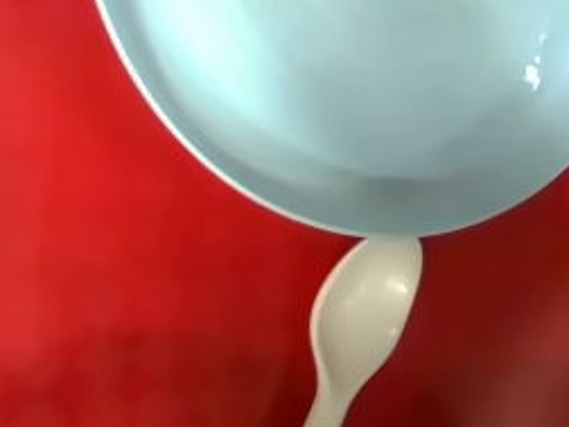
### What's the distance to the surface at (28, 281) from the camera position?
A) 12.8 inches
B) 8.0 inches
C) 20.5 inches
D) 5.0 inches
B

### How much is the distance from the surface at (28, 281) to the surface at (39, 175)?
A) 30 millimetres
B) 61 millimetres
A

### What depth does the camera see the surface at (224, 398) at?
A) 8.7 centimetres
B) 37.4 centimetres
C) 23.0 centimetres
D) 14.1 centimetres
C

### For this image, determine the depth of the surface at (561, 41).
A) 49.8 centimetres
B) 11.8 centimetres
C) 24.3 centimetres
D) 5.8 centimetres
C

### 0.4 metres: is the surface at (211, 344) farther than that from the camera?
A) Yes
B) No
B

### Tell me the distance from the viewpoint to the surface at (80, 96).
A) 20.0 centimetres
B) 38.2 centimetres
A

